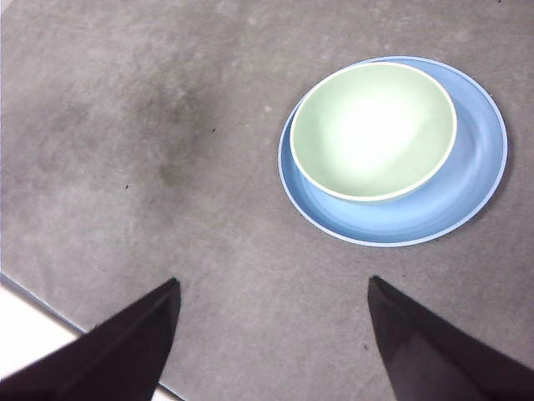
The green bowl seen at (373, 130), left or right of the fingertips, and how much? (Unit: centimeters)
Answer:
right: 10.2
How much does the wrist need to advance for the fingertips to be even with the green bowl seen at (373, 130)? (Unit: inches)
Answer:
11.0
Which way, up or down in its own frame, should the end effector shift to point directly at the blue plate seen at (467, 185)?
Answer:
down
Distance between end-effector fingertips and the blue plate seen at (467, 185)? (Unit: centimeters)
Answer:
27.2
